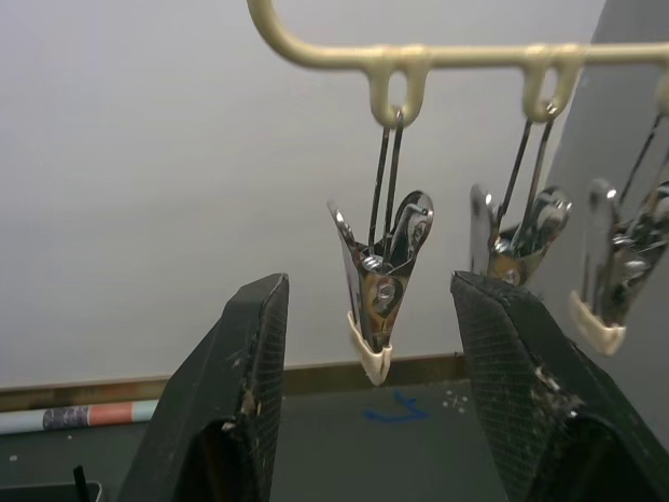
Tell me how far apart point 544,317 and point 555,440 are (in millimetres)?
22

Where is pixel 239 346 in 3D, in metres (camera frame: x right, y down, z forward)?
(-0.016, 0.016, 0.070)

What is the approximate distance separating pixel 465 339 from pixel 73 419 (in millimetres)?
1063

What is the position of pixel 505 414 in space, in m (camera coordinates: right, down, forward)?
(0.030, 0.029, 0.074)

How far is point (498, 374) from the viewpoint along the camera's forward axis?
0.077 m

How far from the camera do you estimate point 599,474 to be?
6.0 centimetres

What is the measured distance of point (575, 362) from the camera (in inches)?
2.59

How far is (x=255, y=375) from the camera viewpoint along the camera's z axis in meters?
0.067

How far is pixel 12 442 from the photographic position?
895 mm

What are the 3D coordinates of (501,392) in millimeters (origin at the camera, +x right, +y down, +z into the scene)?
(30, 26, 76)

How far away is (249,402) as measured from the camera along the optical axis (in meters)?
0.063

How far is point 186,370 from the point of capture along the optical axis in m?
0.070

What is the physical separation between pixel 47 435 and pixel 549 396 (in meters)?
1.132

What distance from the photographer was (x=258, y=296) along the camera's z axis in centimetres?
8.2

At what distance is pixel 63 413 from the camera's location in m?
0.909
